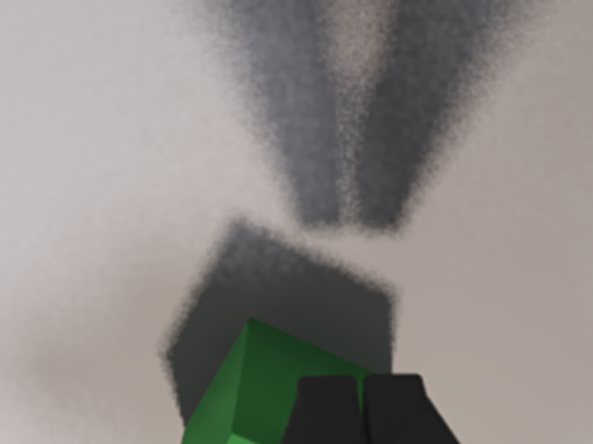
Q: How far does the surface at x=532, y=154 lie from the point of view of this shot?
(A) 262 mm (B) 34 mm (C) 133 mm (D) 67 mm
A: (C)
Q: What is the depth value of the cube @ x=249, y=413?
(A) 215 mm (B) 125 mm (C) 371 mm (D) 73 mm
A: (B)
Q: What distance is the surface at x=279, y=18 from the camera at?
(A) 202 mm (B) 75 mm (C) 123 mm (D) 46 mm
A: (C)
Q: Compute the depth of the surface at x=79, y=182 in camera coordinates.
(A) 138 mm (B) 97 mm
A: (A)
